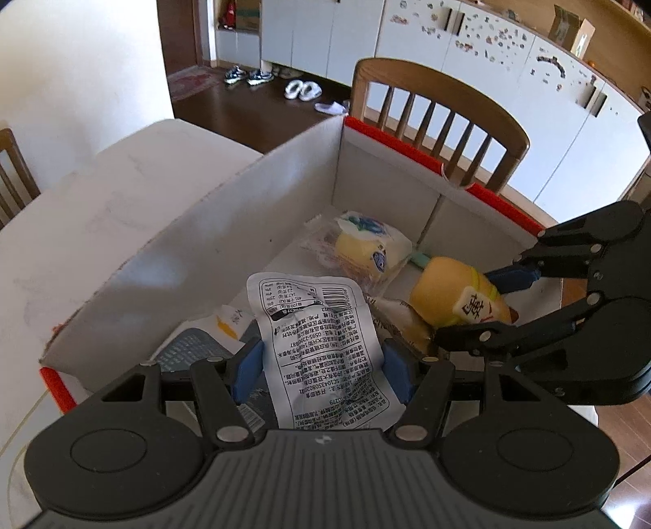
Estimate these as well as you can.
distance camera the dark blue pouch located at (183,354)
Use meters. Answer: approximately 0.17 meters
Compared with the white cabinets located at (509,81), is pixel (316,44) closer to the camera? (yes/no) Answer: no
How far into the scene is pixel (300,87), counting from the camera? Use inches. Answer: approximately 75 inches
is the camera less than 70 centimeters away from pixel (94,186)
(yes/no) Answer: yes
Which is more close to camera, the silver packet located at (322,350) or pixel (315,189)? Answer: the silver packet located at (322,350)
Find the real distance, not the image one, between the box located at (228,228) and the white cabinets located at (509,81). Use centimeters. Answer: approximately 166 centimeters
